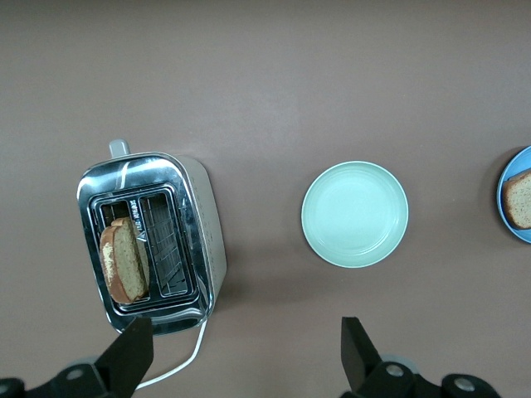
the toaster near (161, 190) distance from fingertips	295 mm
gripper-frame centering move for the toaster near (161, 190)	left by 129 mm; up by 56 mm
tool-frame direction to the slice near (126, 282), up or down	down
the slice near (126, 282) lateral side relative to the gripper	left
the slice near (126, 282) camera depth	395 mm
